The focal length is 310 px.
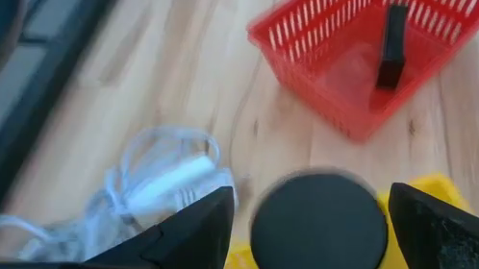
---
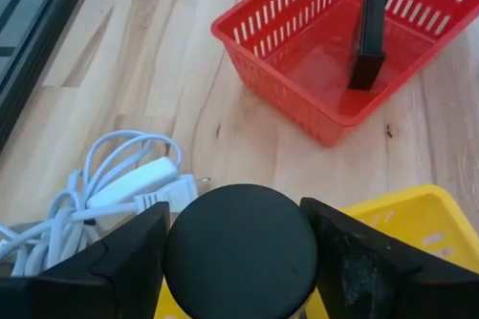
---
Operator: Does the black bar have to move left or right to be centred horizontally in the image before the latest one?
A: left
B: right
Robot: B
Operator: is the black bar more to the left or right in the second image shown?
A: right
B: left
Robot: A
